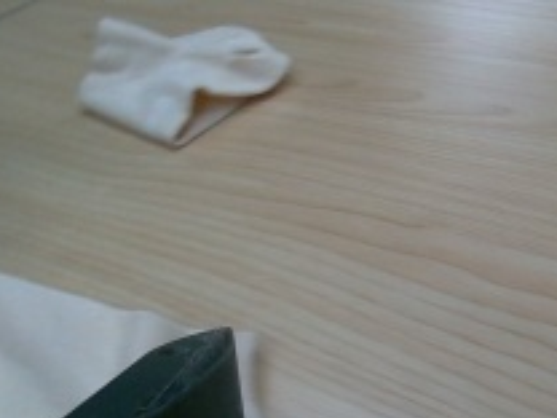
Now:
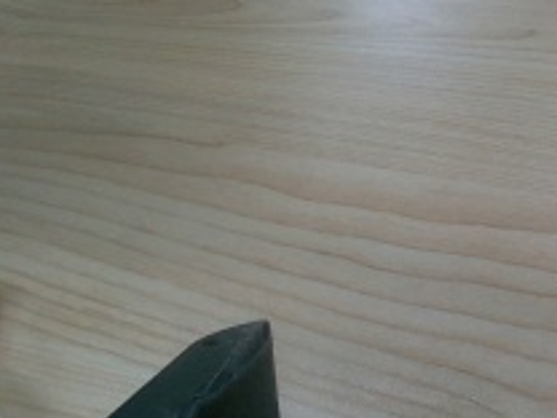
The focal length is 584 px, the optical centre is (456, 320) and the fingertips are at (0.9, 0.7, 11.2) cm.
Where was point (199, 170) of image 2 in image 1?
[405, 248]
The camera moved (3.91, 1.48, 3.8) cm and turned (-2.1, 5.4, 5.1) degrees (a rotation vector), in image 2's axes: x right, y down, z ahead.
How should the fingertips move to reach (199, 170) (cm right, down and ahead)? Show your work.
Match in image 1: (405, 248)
Lens distortion: small
With the camera's turn undone = (405, 248) rotated by (2.1, -5.4, -5.1) degrees = (341, 232)
Shift in x = 341 − 199 = 142 px
Pixels from centre = 341 − 456 = -115 px
Depth = (focal length × move right − pixels from centre × move ahead) / shift = (584 × 3.91 − (-115) × 3.8) / 142 = (2283.44 − (-437)) / 142 = 2720.44 / 142 = 19.2 cm
Right of the camera = (x − centre x) × depth / focal length = (199 − 456) × 19.2 / 584 = -8.4 cm
Down from the camera = (y − centre y) × depth / focal length = (170 − 320) × 19.2 / 584 = -4.9 cm
From the fingertips = (right, down, depth) − fingertips = (-8.4, -4.9, 19.2) − (0.9, 0.7, 11.2) = (-9.3, -5.6, 8.0) cm
Between the fingers? no
